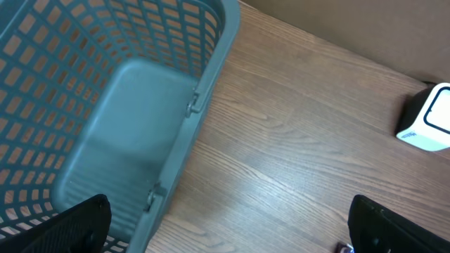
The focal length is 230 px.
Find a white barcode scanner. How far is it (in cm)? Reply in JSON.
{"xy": [424, 125], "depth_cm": 46.5}
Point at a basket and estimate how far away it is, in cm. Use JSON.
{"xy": [111, 63], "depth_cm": 50.0}
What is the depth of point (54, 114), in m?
0.41
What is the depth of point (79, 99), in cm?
44.4
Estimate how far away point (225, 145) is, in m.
0.52
